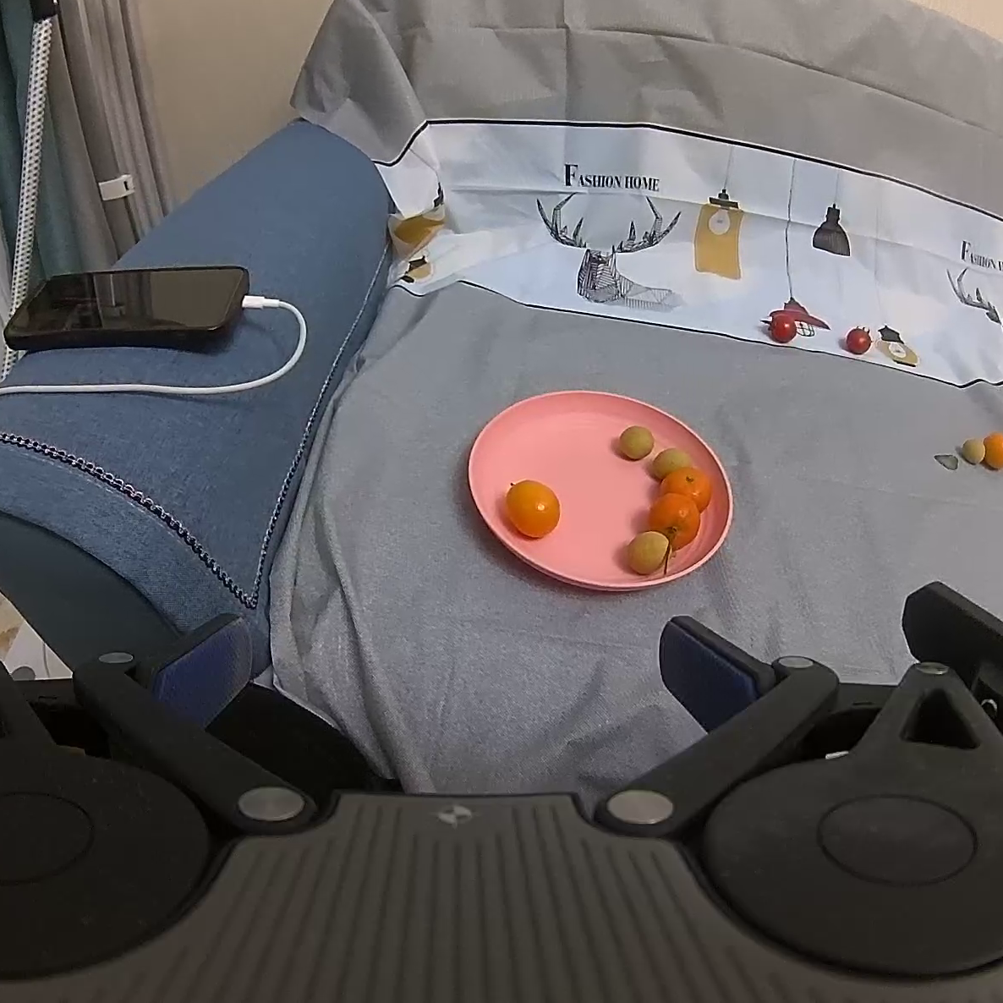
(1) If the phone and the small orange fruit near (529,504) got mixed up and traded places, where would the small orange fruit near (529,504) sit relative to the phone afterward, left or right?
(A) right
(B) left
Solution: B
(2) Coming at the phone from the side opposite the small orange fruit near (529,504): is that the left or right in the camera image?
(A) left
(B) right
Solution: A
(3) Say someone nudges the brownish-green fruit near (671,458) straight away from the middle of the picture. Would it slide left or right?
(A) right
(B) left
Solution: A
